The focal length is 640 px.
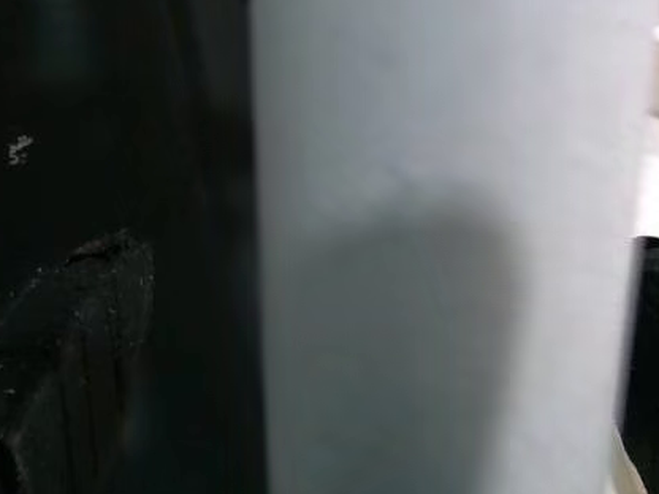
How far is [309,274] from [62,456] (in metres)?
0.033

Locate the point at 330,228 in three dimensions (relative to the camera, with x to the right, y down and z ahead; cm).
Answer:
(0.0, -0.2, 6.7)

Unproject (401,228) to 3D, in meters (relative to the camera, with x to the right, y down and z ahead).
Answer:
(0.007, -0.002, 0.064)

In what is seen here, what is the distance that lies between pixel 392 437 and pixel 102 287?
41 millimetres

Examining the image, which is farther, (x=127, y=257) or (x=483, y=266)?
(x=127, y=257)

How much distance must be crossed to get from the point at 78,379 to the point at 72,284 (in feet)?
0.045

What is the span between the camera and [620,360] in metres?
0.081

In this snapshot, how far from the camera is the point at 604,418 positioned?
0.263 ft

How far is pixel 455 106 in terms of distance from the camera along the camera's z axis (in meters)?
0.056

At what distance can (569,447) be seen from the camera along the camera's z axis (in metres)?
0.076

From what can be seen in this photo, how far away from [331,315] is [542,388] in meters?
0.023

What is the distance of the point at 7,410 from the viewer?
2.48 inches

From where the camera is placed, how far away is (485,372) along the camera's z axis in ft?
0.213

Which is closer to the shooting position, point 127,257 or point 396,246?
point 396,246

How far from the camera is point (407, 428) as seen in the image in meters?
0.067

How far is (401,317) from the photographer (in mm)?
63

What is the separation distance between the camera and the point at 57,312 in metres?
0.076

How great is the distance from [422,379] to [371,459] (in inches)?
0.45

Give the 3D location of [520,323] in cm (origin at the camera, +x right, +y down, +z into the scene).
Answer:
(1.9, 0.7, 6.5)

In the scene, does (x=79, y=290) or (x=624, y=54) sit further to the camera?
(x=79, y=290)
